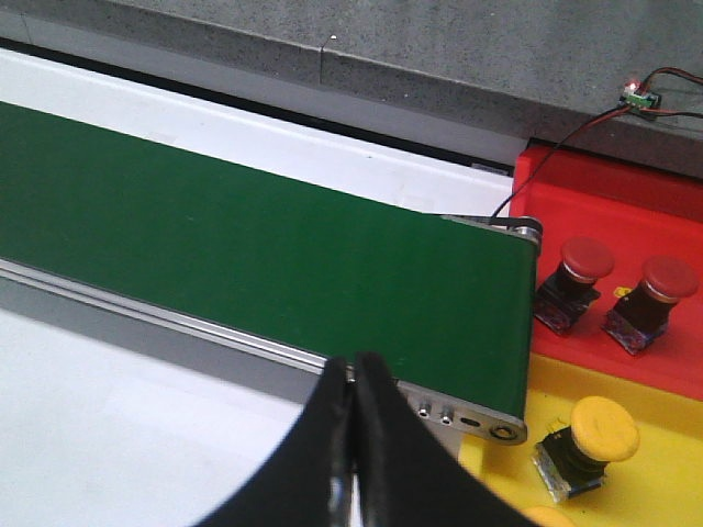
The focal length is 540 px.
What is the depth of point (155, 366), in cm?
39.4
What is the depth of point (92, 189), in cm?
41.3
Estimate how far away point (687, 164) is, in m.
0.49
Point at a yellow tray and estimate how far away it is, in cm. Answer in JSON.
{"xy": [653, 489], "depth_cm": 35.8}
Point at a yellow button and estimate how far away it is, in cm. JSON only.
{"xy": [606, 434], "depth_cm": 30.2}
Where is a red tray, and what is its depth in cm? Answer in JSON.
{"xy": [643, 211], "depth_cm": 54.4}
